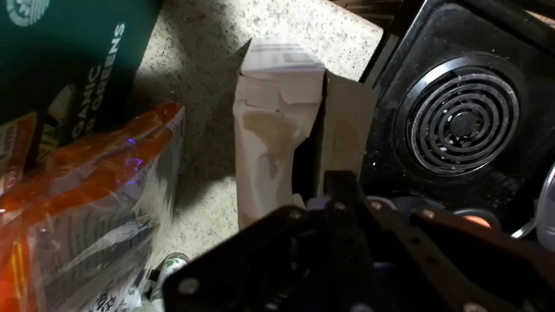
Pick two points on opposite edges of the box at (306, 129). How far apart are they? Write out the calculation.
Physical span ≈ 8.9 cm
Edge pixels: (235, 133), (369, 127)
Span in pixels = √((369 - 235)² + (133 - 127)²) = 134 px
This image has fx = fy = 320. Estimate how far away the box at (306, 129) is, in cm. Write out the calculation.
Depth = focal length · physical span / span in pixels = 320 · 8.9 / 134 = 21.3 cm
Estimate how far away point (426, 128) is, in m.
0.456
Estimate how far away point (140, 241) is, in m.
0.370
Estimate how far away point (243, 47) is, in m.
0.446
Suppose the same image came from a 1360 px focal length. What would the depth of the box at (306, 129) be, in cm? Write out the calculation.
Depth = focal length · physical span / span in pixels = 1360 · 8.9 / 134 = 90.3 cm
